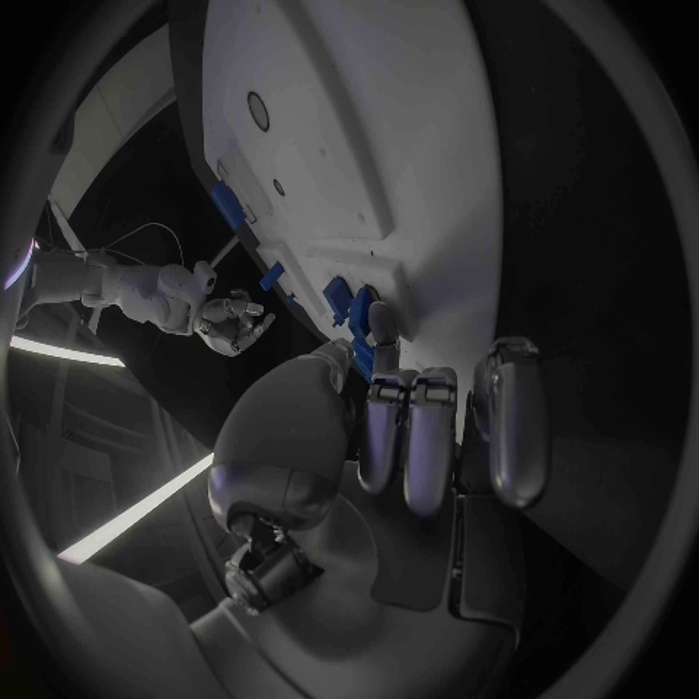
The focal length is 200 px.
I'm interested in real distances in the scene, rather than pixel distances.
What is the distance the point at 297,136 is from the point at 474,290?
10.5 centimetres

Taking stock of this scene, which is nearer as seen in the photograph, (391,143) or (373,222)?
(391,143)

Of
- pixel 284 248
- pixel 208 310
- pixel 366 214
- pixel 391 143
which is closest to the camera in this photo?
pixel 391 143

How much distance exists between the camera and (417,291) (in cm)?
11.2

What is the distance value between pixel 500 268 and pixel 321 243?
0.136 m

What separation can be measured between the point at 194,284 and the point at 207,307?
44mm

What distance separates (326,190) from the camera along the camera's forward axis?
9.2 centimetres

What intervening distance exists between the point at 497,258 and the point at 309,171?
98 mm

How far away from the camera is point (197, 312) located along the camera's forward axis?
1.028 ft

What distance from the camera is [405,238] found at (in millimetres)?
91

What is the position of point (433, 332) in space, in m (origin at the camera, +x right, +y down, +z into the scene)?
(0.053, -0.009, 0.126)

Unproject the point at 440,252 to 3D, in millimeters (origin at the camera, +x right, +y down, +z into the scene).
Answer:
(40, -35, 81)

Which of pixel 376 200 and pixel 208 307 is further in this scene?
pixel 208 307

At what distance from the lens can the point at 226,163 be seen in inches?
5.51

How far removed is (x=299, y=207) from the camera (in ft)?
0.423

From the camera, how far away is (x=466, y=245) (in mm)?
68

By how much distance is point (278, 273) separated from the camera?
0.877 feet

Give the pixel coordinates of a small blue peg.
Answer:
[360, 354]
